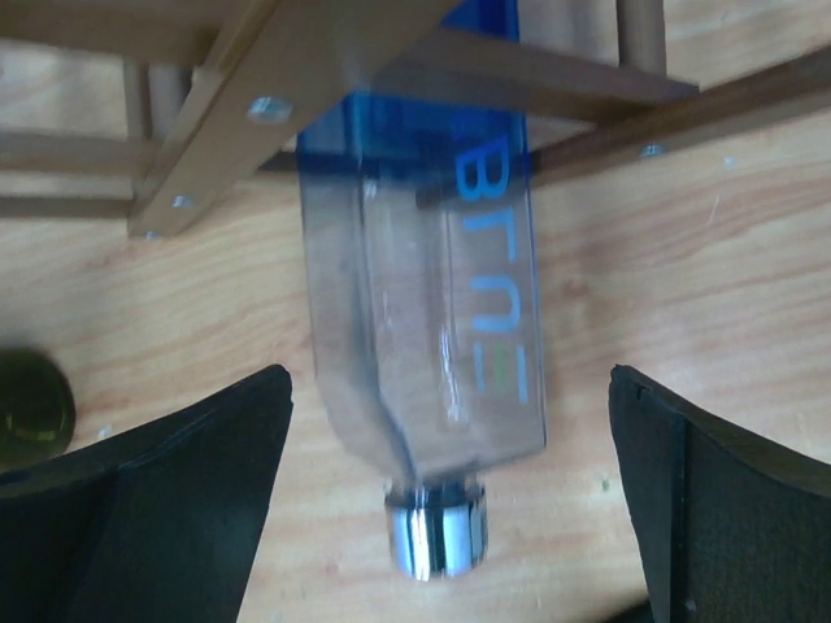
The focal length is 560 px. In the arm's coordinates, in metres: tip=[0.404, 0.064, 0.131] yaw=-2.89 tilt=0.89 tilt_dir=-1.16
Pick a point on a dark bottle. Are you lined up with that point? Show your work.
Dark bottle: pixel (0, 403)
Going straight down, the gripper lands at: (506, 352)
Gap right in the picture ≈ -0.240 m
Gap up in the picture ≈ -0.025 m
Picture right, in the arm's axes = (cos(yaw), sin(yaw)) = (cos(-2.89), sin(-2.89)) = (-0.969, -0.249)
Picture up, in the arm's axes = (-sin(yaw), cos(yaw)) = (0.249, -0.969)
Move = gap right × picture right + gap up × picture up = -0.240 × (-0.969, -0.249) + (-0.025) × (0.249, -0.969) = (0.226, 0.084) m
Goal = tip + move = (0.404, 0.064) + (0.226, 0.084) = (0.630, 0.148) m
Distance to move = √(0.226² + 0.084²) = 0.241 m
Lined up (within 0.02 m)? 0.241 ≥ 0.02, so no
